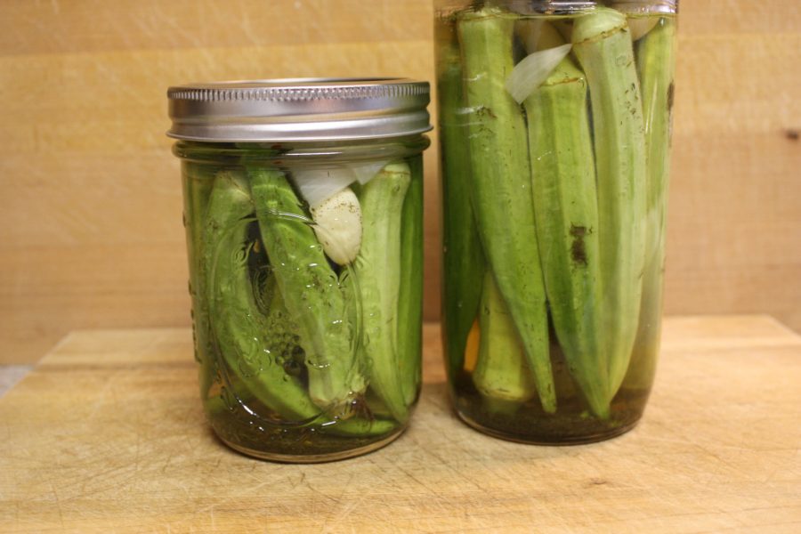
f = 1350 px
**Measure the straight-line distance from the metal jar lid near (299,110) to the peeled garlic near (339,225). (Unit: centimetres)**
4.3 centimetres

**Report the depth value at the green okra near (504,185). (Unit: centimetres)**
47.9 centimetres

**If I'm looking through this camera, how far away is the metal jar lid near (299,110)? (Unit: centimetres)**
45.2 centimetres

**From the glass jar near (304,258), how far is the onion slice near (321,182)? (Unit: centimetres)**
2.7 centimetres

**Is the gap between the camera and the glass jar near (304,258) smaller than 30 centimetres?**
No

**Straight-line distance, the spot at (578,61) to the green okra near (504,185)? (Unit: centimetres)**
5.1 centimetres

